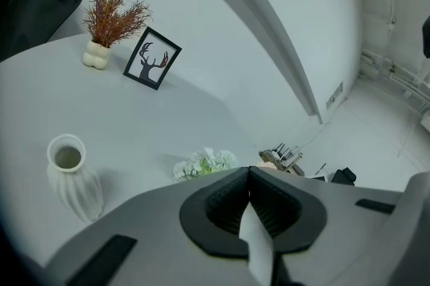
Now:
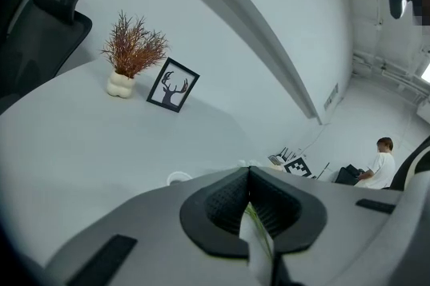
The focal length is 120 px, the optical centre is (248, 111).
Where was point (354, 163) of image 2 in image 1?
[351, 167]
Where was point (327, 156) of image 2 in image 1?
[324, 156]
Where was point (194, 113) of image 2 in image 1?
[175, 92]
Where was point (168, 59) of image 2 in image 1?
[147, 28]
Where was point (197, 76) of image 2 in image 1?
[179, 49]
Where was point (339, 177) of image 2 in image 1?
[335, 180]
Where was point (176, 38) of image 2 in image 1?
[167, 14]
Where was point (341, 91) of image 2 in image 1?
[345, 90]
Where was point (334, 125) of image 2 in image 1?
[334, 125]
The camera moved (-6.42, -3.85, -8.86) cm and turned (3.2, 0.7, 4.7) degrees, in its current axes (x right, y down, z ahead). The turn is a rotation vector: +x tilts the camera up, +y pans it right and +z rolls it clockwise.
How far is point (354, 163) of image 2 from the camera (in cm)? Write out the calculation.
Match in image 1: (351, 167)
Lens distortion: too large to triangulate
Depth by eye ≈ 191.8 cm
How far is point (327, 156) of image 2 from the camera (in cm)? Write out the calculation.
Match in image 1: (324, 156)
Lens distortion: too large to triangulate
Depth by eye ≈ 230.5 cm
